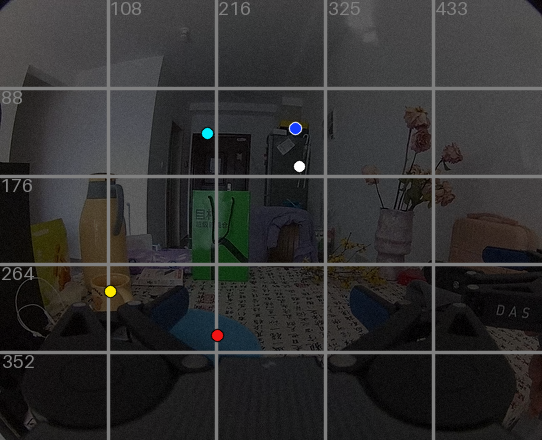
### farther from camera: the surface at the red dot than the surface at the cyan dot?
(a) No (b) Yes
(a) No

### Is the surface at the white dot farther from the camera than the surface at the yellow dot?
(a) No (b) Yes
(b) Yes

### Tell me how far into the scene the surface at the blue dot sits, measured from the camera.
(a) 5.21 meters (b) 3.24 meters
(b) 3.24 meters

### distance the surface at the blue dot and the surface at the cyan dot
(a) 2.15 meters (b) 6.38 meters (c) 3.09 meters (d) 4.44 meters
(a) 2.15 meters

